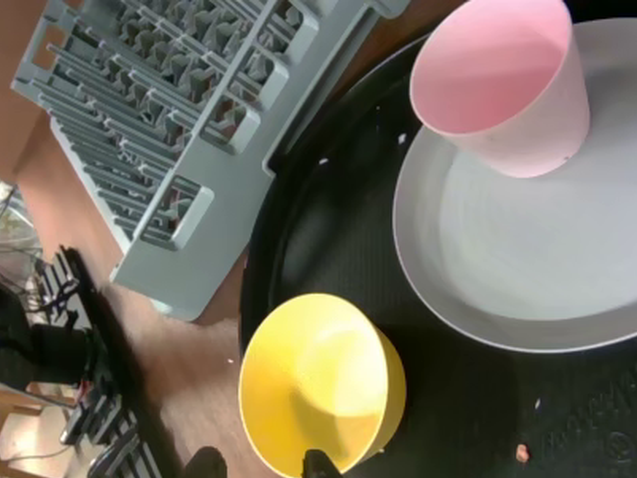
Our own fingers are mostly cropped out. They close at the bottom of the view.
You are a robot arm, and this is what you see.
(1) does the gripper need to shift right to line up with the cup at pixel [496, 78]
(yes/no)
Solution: yes
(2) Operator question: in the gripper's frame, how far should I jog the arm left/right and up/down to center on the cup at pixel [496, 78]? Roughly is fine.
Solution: right 0.12 m; up 0.06 m
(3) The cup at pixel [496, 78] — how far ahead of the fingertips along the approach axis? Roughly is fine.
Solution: 0.20 m
